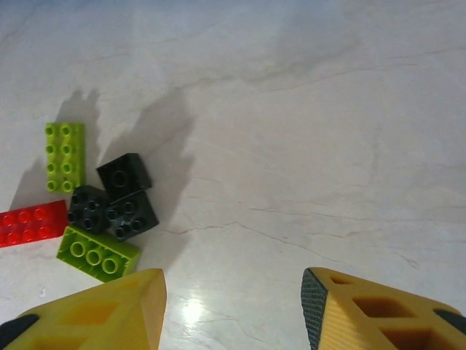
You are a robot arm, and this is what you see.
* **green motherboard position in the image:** Not in this picture
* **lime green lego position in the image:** x=64, y=157
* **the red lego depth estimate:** 0.25m
